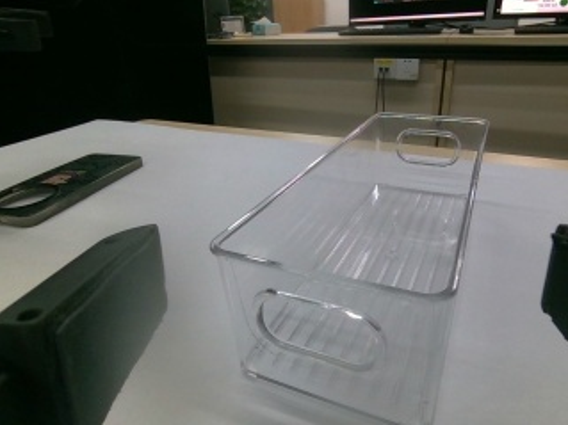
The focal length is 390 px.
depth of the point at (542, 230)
Roughly 0.290 m
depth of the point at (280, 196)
Roughly 0.211 m
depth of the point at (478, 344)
Roughly 0.198 m
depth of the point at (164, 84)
Roughly 1.555 m
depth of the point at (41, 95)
Roughly 1.323 m
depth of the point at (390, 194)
Roughly 0.361 m
